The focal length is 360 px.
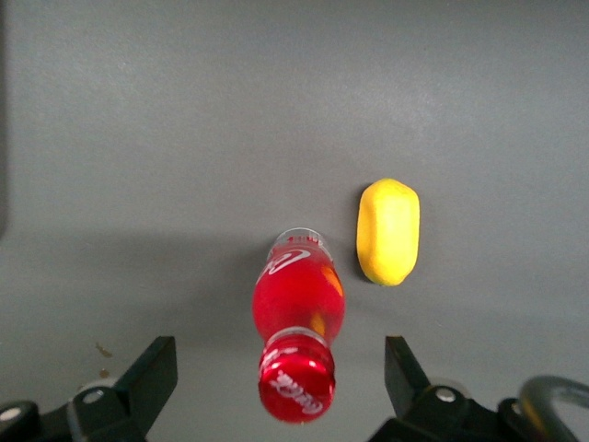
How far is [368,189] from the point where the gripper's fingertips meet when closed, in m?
0.155

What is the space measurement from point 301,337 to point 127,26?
0.281m

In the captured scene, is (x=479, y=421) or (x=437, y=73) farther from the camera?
(x=437, y=73)

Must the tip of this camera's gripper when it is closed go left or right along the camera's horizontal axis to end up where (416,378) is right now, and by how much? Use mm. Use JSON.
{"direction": "right", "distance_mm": 45}

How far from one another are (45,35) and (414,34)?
292 mm

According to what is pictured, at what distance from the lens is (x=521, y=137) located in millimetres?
291

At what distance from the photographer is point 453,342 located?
0.316m

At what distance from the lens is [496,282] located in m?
0.308

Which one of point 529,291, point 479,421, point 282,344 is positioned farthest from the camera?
point 529,291

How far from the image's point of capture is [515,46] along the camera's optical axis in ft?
0.920

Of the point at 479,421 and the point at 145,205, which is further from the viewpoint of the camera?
the point at 145,205

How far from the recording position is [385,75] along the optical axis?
28.3 cm

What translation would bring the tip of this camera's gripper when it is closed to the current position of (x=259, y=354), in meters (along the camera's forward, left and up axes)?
(0.163, 0.026, -0.066)

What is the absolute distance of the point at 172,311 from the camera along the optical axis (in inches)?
12.27

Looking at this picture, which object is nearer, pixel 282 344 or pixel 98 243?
pixel 282 344

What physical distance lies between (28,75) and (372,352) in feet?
1.212

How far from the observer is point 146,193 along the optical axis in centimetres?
29.7

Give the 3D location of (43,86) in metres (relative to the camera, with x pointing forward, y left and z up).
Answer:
(0.284, 0.207, 0.109)

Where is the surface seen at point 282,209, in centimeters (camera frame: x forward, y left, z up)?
(29.9, 1.3, 1.0)

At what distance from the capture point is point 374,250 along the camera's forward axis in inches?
10.32

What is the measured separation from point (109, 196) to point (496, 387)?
15.10 inches

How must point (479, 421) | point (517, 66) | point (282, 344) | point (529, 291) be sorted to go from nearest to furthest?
point (479, 421), point (282, 344), point (517, 66), point (529, 291)

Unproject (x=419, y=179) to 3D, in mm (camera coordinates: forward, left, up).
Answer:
(295, -100, 35)

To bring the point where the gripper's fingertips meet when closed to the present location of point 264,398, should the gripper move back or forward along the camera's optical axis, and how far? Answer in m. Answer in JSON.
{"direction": "back", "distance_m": 0.034}

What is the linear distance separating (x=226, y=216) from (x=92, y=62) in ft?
0.535

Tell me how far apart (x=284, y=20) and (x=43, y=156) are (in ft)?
0.745

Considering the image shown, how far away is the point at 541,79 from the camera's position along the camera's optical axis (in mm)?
284
